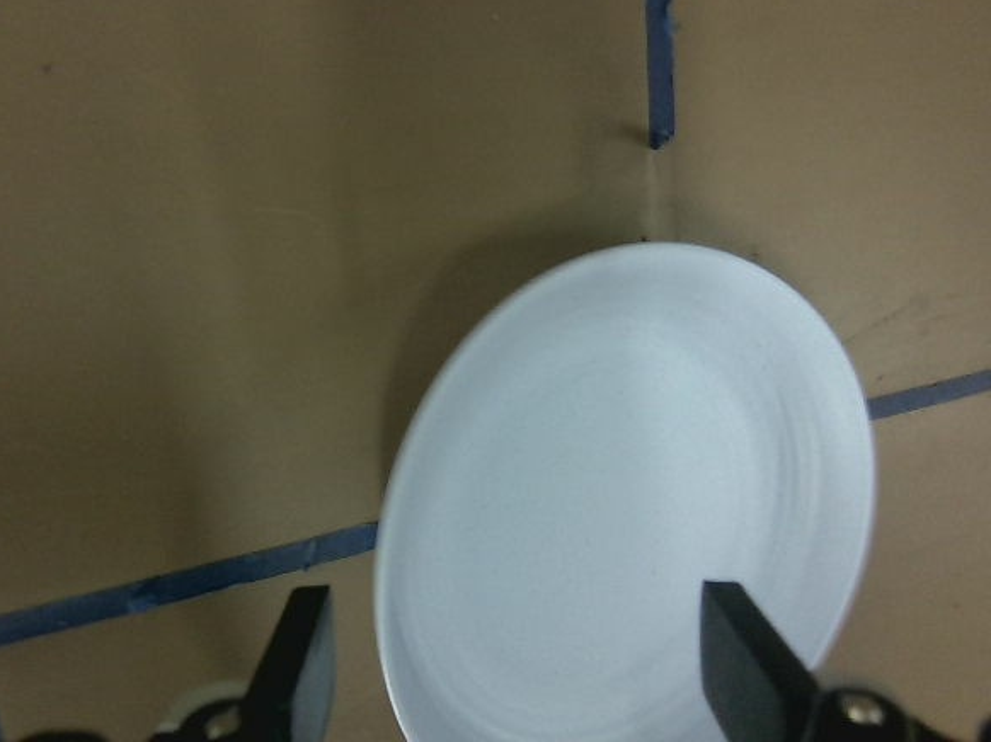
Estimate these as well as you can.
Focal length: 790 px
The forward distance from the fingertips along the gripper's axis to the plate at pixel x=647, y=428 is 126 mm.
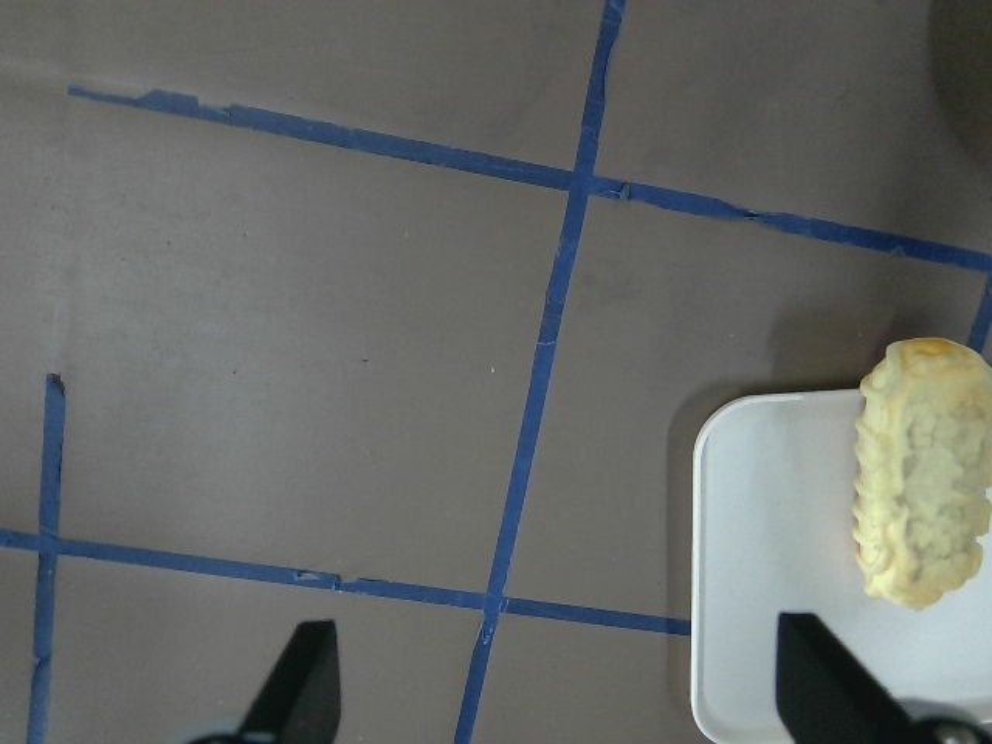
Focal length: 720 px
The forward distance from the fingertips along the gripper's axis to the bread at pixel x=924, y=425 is 196 mm.
